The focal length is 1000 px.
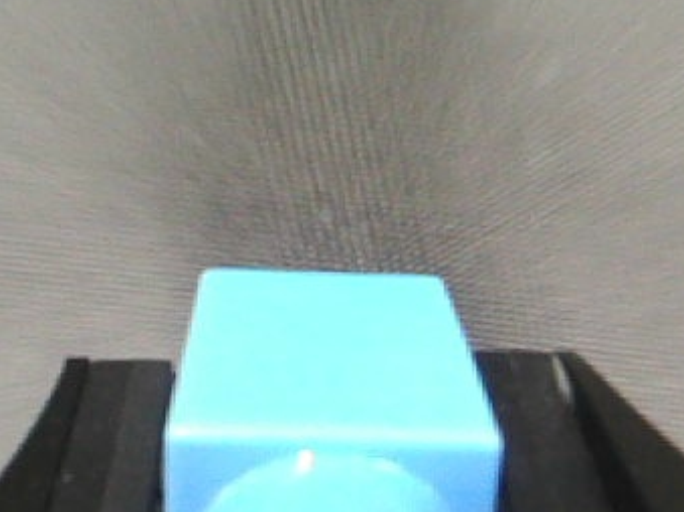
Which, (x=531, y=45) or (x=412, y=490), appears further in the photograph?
(x=531, y=45)

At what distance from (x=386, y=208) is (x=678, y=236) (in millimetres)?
58

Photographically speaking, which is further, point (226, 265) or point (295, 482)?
point (226, 265)

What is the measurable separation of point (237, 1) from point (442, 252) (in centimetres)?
6.5

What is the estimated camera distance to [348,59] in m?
0.197

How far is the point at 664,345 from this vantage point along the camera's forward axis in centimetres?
20.2

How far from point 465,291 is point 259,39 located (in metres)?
0.065

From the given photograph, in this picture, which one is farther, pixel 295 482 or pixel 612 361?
pixel 612 361

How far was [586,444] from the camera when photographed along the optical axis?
9.7 centimetres

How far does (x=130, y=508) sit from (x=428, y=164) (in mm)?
123

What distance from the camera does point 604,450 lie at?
94 mm

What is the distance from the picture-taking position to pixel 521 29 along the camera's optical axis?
19.6 cm

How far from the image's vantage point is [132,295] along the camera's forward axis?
0.200 metres

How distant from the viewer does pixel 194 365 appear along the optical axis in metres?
0.094

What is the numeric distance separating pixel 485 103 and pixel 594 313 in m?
0.047

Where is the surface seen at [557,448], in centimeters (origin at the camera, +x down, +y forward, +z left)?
(1.8, 9.6, -2.0)

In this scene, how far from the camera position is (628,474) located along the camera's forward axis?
8.8 cm

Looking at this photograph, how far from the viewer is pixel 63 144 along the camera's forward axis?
0.642 feet

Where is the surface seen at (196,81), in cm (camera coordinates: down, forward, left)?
(-3.5, 19.6, 2.9)

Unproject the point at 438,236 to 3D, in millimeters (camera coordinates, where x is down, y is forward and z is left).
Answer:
(-4, 201, -19)
